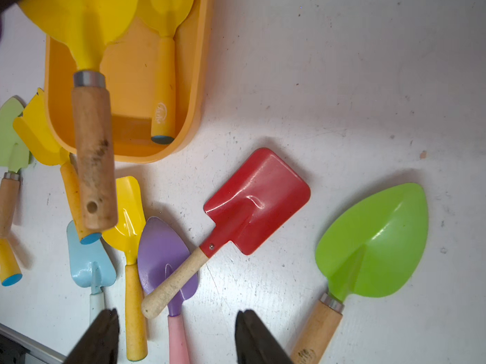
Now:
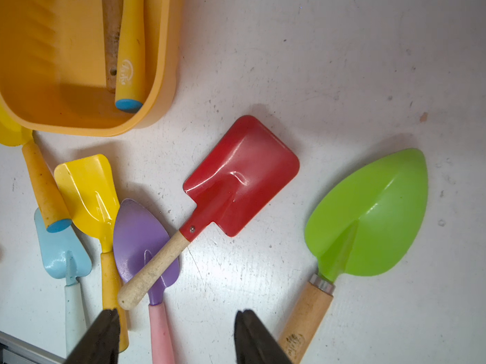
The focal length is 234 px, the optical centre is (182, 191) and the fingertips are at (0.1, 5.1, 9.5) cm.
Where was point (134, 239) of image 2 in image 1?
[156, 254]
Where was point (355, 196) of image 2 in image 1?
[361, 222]
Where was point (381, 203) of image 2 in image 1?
[386, 230]
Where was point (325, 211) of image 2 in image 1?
[334, 235]
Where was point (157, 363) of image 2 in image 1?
out of view
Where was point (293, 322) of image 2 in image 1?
[305, 337]
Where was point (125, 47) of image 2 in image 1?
[159, 91]
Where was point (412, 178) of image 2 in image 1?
[414, 209]
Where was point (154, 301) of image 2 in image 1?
[173, 313]
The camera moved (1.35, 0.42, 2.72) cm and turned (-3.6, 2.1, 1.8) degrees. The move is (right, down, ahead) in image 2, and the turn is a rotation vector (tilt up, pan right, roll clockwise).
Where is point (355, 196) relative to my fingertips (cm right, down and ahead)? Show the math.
Same point in image 1: (361, 222)
Lens distortion: small
Without the rotation = (361, 222) rotated by (3.6, -2.1, -1.8) degrees = (347, 201)
Shift in x = 347 - 355 = -8 px, too small to triangulate
Estimated depth ≈ 18.8 cm
Right of the camera = (x - centre x) × depth / focal length = (355 - 182) × 18.8 / 234 = 13.9 cm
Down from the camera = (y - centre y) × depth / focal length = (196 - 191) × 18.8 / 234 = 0.4 cm
From the fingertips = (right, down, depth) - fingertips = (13.9, 0.4, 18.8) - (0.1, 5.1, 9.5) = (13.8, -4.7, 9.3) cm
Would closing now pinch that exact spot? no
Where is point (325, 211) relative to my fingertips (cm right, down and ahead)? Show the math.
Same point in image 1: (334, 235)
Lens distortion: small
Without the rotation = (334, 235) rotated by (3.6, -2.1, -1.8) degrees = (322, 215)
Shift in y = 215 - 211 = 4 px, too small to triangulate
Estimated depth ≈ 19.7 cm
Right of the camera = (x - centre x) × depth / focal length = (325 - 182) × 19.7 / 234 = 12.0 cm
Down from the camera = (y - centre y) × depth / focal length = (211 - 191) × 19.7 / 234 = 1.7 cm
From the fingertips = (right, down, depth) - fingertips = (12.0, 1.7, 19.7) - (0.1, 5.1, 9.5) = (11.9, -3.4, 10.2) cm
Would closing now pinch that exact spot? no
